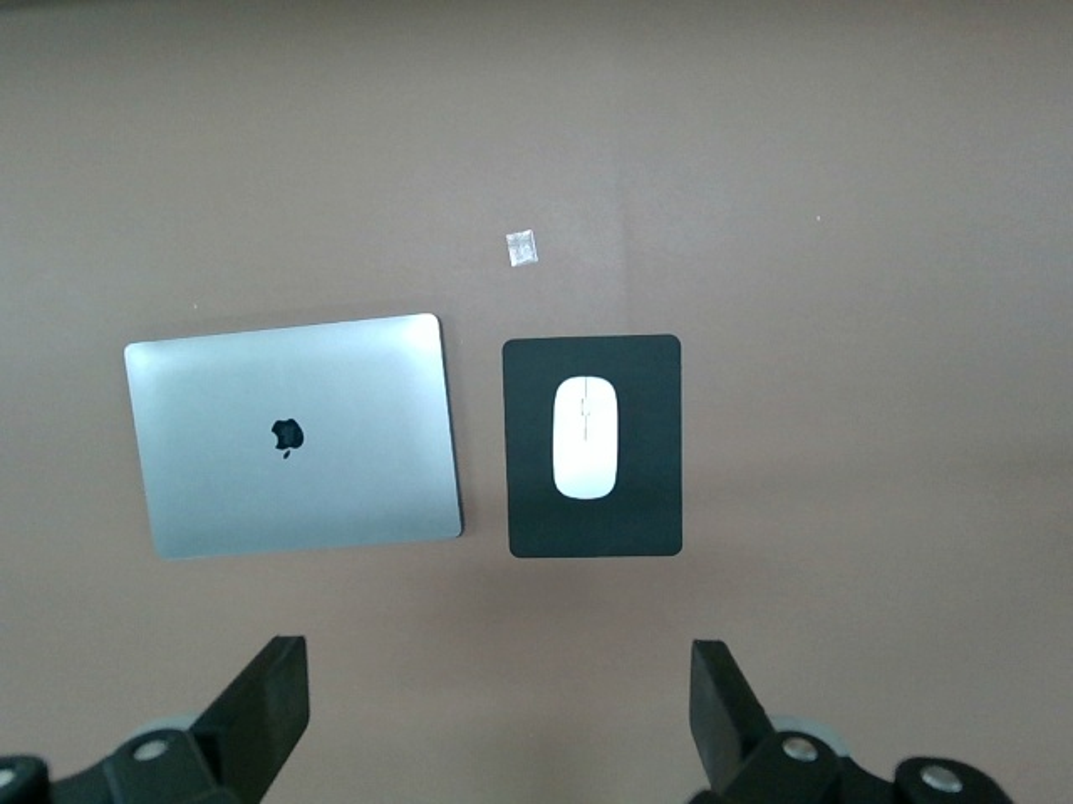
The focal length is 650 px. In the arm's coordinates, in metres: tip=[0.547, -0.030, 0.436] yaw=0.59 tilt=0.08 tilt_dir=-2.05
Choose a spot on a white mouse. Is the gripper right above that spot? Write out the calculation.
White mouse: at (587, 402)
Going straight down, the gripper lands at: (563, 416)
Gap right in the image: about 0.023 m
Gap up in the image: about 0.012 m
Image right, in the arm's axes = (cos(yaw), sin(yaw)) = (cos(0.59), sin(0.59)) = (0.831, 0.556)
Image up, in the arm's axes = (-sin(yaw), cos(yaw)) = (-0.556, 0.831)
Move = gap right * image right + gap up * image up = 0.023 * (0.831, 0.556) + 0.012 * (-0.556, 0.831) = (0.012, 0.023) m
New position = tip + move = (0.547, -0.030) + (0.012, 0.023) = (0.559, -0.007) m
Distance to move = sqrt(0.012^2 + 0.023^2) = 0.026 m
Lined up (within 0.02 m)? 0.026 >= 0.02, so no
